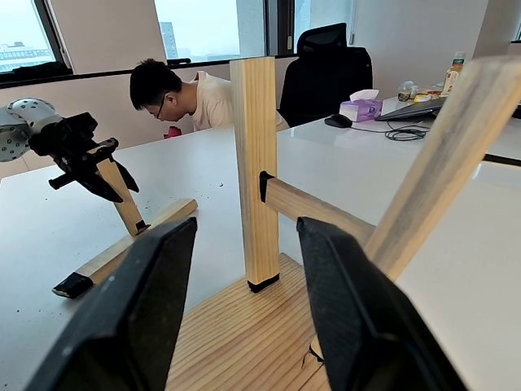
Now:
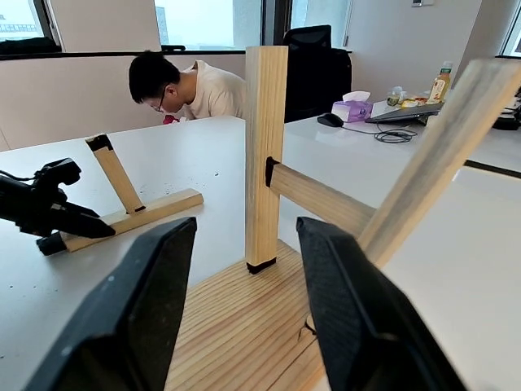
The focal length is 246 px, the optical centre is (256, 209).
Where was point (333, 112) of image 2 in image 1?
[341, 112]
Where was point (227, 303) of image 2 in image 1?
[226, 326]
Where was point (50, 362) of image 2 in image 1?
on the gripper
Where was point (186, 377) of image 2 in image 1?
out of view
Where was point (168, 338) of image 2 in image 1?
on the gripper
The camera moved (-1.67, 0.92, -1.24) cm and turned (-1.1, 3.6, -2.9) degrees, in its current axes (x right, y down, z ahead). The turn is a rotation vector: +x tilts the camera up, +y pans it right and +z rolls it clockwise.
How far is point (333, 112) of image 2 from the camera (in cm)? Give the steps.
In image 1: (341, 112)
Lens distortion: small
Corrected for the turn = (341, 112) rotated by (1.1, -3.6, 2.9) degrees = (329, 113)
Parallax in x = 329 - 333 = -4 px, too small to triangulate
Estimated depth ≈ 82.6 cm
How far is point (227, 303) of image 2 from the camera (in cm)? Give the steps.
In image 1: (226, 326)
Lens distortion: small
Corrected for the turn = (226, 326) rotated by (1.1, -3.6, 2.9) degrees = (205, 319)
Parallax in x = 205 - 227 = -22 px
Pixels from centre = 205 - 256 = -51 px
Depth = (focal length * move right - pixels from centre * move ahead) / parallax = (246 * (-1.67) - (-51) * (-1.24)) / (-22) = (-410.82 - 63.24) / (-22) = -474.06 / (-22) = 21.5 cm
